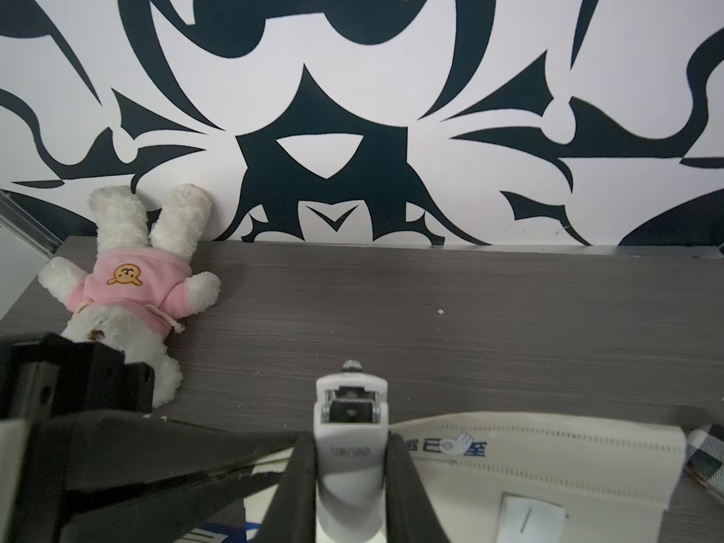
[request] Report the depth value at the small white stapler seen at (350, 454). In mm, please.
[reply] 86
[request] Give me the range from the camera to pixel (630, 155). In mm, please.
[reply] 364
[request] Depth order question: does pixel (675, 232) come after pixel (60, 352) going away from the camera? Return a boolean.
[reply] true
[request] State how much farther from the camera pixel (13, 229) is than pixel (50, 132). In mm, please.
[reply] 129
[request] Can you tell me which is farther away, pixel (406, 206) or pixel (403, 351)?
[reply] pixel (406, 206)
